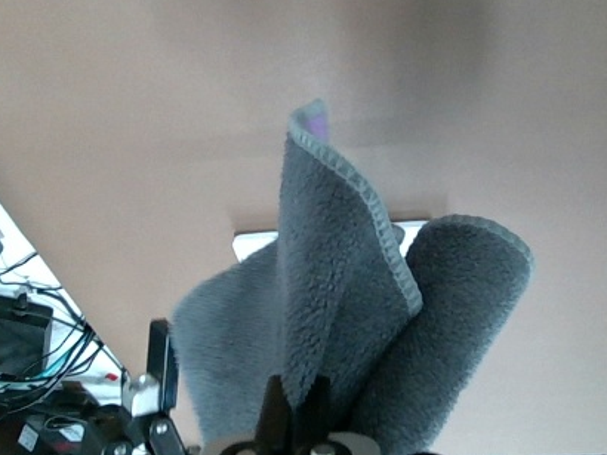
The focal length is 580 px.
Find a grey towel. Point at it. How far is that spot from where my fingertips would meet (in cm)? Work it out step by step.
Where the fingertips would meet: pixel (300, 403), depth ~ 16.4 cm
Grey towel: pixel (329, 303), depth ~ 15.1 cm
Forward = object depth - fingertip depth = 15.1 - 16.4 = -1.3 cm
Right of the fingertips ~ 0.9 cm
Down from the fingertips ~ -3.1 cm
Straight-line distance = sqrt(forward**2 + right**2 + down**2) = sqrt((-1.3)**2 + 0.9**2 + (-3.1)**2) = 3.5 cm
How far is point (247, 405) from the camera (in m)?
0.164
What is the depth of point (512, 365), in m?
0.879
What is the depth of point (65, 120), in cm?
55.8
